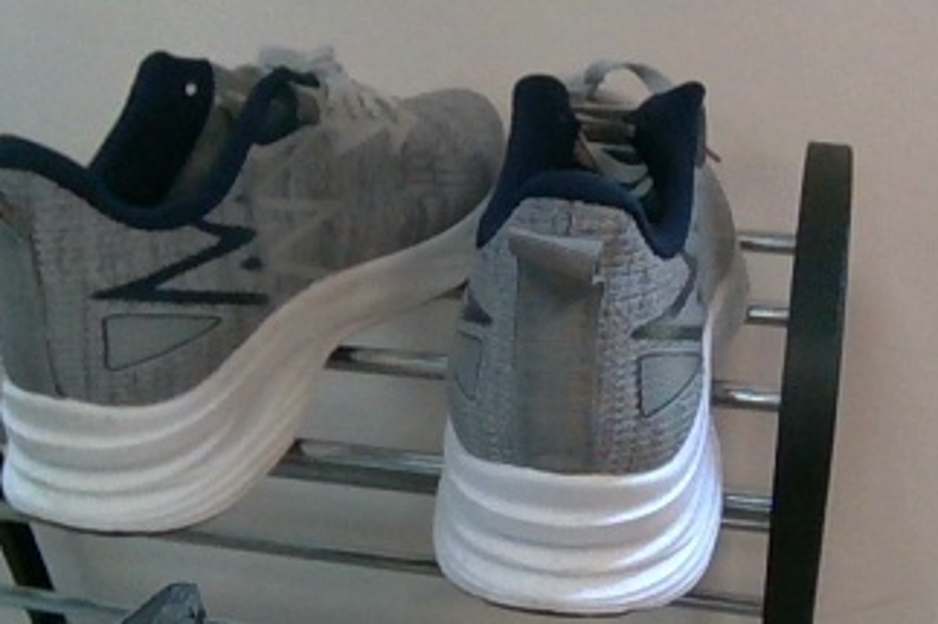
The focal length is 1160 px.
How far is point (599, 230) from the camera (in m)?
0.31
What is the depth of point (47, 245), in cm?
31.5
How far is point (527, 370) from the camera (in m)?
0.32
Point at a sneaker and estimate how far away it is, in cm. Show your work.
Position in the image: (259, 213)
Opposite edges: (208, 62), (279, 453)
Apparent size = √((279 - 208)² + (453 - 62)²) = 397 px
True size ≈ 12.5 cm
Distance from the camera = focal length × true size / apparent size = 1160 × 12.5 / 397 = 36.5 cm
